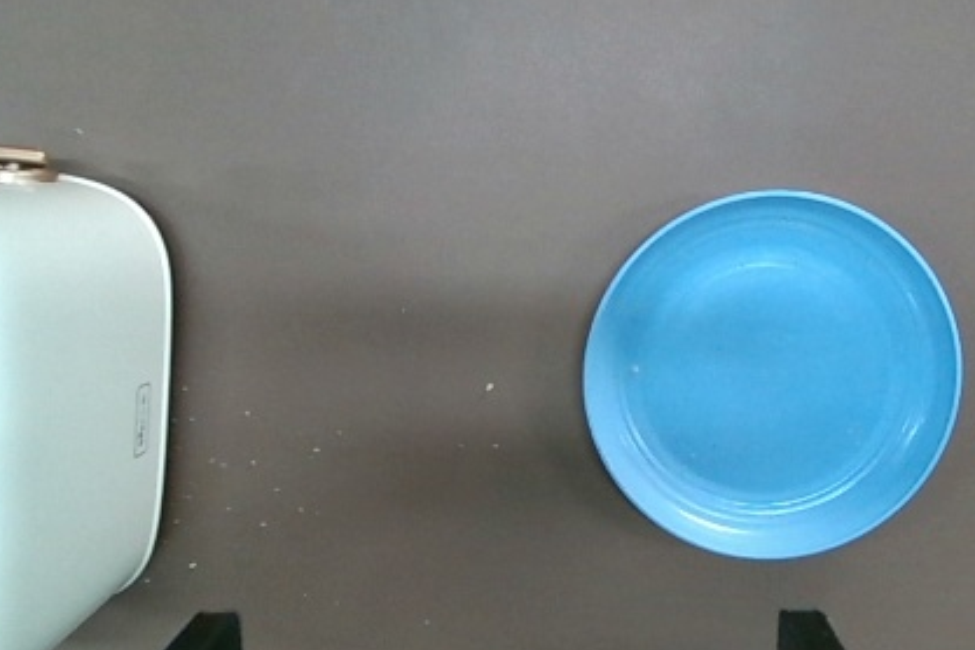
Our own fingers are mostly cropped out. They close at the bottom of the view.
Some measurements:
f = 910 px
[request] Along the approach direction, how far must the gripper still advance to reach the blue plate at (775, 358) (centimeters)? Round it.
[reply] 33 cm
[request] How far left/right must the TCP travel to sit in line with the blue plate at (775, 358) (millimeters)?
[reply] 121 mm to the right
